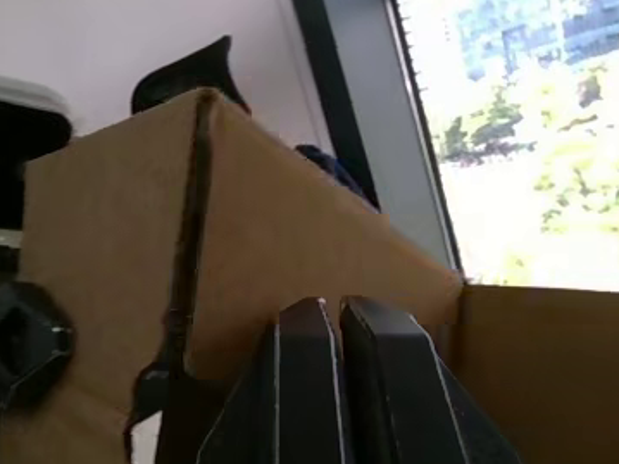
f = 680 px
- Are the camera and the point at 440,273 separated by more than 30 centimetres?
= No.
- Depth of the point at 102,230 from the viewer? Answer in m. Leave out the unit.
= 0.113
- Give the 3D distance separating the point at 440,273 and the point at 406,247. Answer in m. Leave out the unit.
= 0.009
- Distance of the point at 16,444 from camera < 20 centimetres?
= Yes.
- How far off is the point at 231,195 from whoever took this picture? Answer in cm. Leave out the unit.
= 9.7
